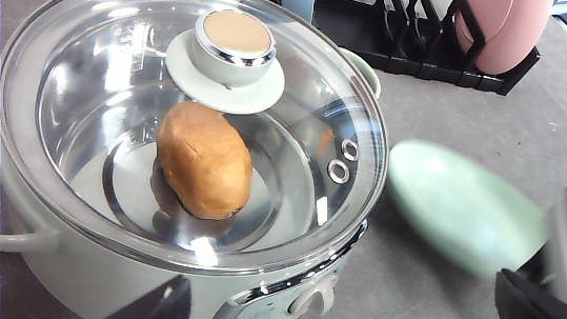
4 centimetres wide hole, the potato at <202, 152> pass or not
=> nope
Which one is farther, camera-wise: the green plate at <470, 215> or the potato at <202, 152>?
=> the green plate
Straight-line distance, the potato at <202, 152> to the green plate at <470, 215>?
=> roughly 29.1 centimetres
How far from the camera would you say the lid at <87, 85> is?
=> roughly 33.6 centimetres
